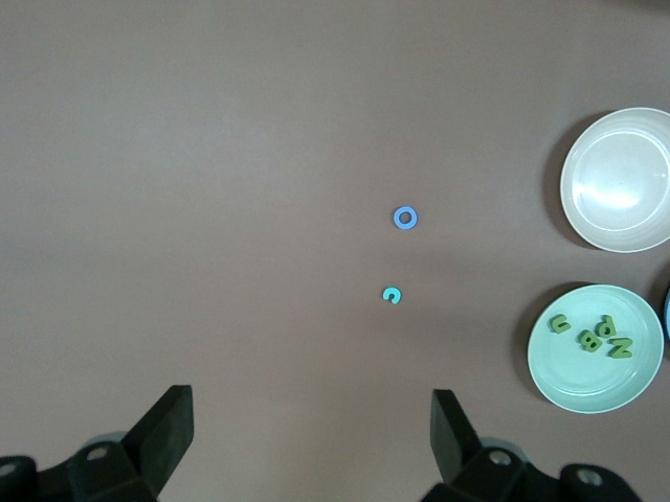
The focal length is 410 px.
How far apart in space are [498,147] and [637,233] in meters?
0.24

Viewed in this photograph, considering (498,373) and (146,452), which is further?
(498,373)

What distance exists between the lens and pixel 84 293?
605mm

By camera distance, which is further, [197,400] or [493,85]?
[197,400]

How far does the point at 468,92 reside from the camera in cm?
56.4

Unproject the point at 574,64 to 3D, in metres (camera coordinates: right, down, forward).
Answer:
(0.327, -0.266, 0.558)

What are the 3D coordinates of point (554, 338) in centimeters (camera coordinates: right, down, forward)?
(32.5, 12.5, 60.7)

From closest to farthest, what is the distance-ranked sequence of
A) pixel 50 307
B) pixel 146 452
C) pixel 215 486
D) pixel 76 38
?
1. pixel 146 452
2. pixel 76 38
3. pixel 50 307
4. pixel 215 486

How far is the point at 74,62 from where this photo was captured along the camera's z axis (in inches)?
22.00

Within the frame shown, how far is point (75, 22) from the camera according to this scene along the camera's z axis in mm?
552

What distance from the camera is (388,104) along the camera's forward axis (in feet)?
1.86

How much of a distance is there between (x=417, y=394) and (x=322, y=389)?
0.15 metres

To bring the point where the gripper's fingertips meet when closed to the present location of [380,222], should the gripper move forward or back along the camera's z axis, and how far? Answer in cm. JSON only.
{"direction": "forward", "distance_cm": 42.5}

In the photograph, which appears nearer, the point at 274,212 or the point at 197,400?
the point at 274,212

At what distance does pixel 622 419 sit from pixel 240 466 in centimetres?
60.7

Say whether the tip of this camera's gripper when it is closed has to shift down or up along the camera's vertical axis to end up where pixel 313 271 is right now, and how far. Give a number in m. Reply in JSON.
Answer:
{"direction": "up", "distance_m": 0.039}

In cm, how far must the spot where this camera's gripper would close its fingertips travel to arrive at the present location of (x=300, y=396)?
49.1

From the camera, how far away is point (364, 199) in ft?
1.92

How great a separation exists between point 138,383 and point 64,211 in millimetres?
280

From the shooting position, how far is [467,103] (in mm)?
565

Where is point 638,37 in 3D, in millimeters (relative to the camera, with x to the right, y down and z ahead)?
(411, -300, 553)

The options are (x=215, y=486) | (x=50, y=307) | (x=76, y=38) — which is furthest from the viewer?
(x=215, y=486)

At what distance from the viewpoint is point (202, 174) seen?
0.58 m

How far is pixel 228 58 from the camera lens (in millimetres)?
558

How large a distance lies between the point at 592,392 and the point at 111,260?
75.4cm

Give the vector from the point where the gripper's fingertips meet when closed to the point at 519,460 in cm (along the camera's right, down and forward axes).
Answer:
(5.7, -0.9, -6.0)

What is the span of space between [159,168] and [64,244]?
0.604ft
